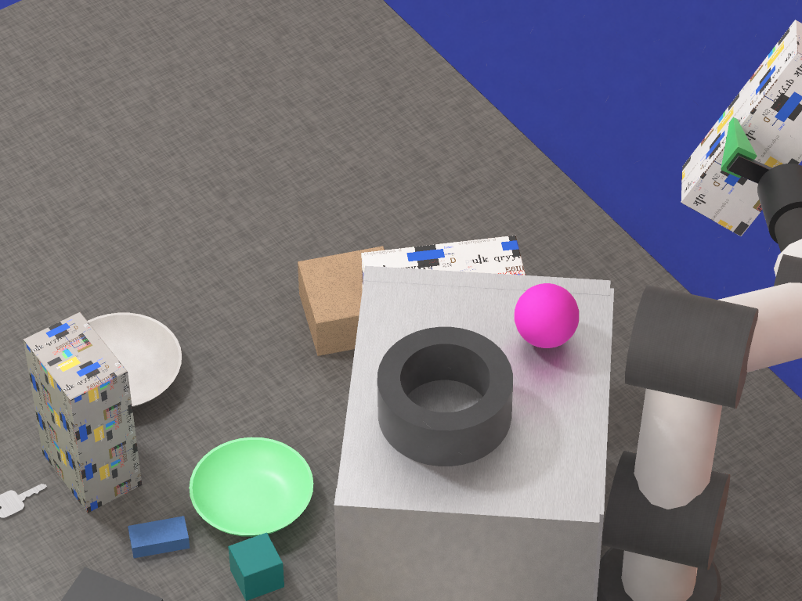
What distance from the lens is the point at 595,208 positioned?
9.493 ft

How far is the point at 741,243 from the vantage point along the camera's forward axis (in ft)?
13.13

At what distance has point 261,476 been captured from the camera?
2647 mm

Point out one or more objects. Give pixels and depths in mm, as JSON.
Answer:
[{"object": "box", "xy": [84, 412], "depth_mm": 2516}]

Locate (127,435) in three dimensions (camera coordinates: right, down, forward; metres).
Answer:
(-0.263, 0.130, 2.579)

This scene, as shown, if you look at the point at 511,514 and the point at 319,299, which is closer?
the point at 511,514

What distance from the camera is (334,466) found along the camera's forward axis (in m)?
2.66

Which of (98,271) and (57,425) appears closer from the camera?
(57,425)

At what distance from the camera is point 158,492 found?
2.64 metres

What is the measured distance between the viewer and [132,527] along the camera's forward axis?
259.0 centimetres

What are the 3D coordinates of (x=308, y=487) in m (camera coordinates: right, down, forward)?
(-0.090, 0.182, 2.613)

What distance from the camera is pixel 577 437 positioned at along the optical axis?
228.4cm

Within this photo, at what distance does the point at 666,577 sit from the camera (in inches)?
96.93

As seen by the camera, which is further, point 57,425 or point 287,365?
point 287,365

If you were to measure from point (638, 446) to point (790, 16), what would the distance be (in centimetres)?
206.9

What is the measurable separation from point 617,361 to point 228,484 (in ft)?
1.39

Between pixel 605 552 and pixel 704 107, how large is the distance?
5.640ft

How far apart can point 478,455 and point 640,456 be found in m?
0.20
